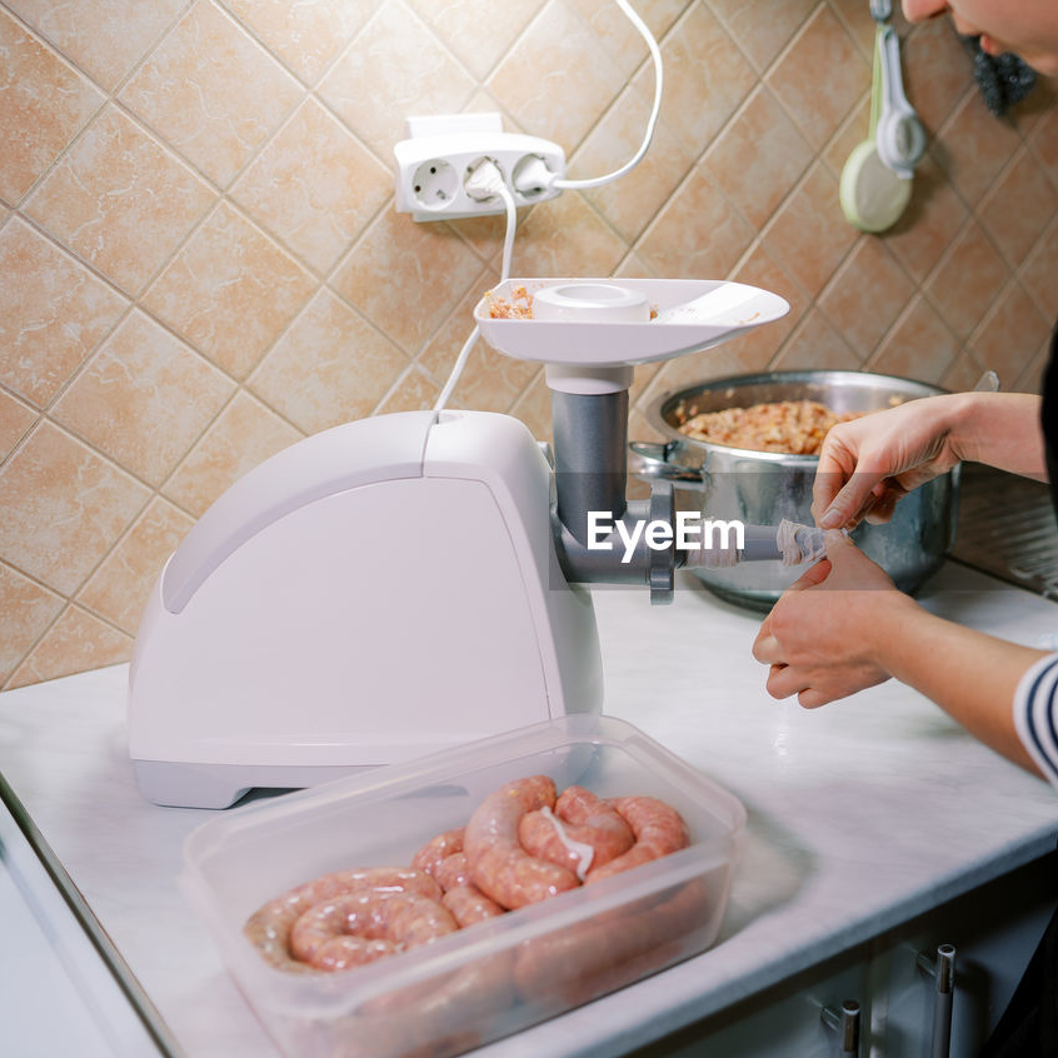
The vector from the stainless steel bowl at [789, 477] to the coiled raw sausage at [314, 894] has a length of 45.1 centimeters.
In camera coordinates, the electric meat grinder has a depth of 101.2 centimeters.
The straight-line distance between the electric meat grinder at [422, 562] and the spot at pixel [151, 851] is 22.3 centimeters.
